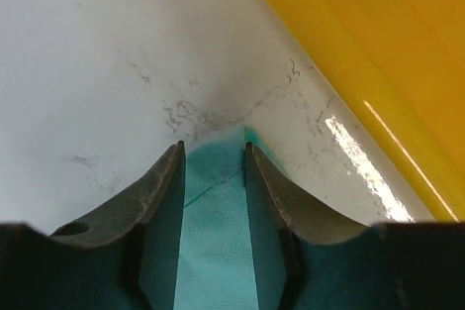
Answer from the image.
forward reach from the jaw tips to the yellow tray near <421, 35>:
3.6 centimeters.
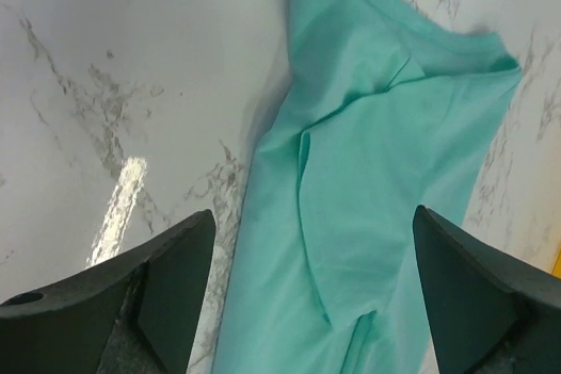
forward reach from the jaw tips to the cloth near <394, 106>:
12.9 centimeters.
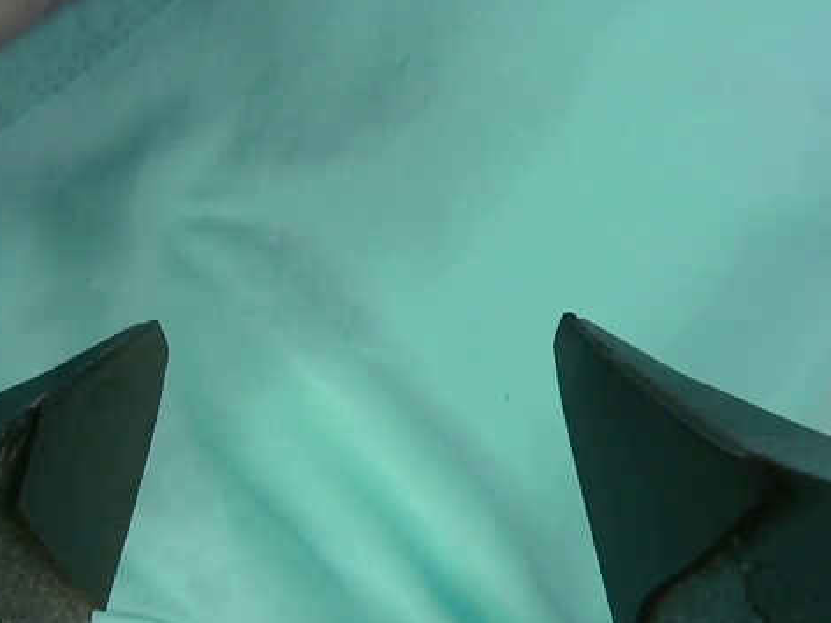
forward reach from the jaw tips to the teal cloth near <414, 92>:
7.9 centimeters.
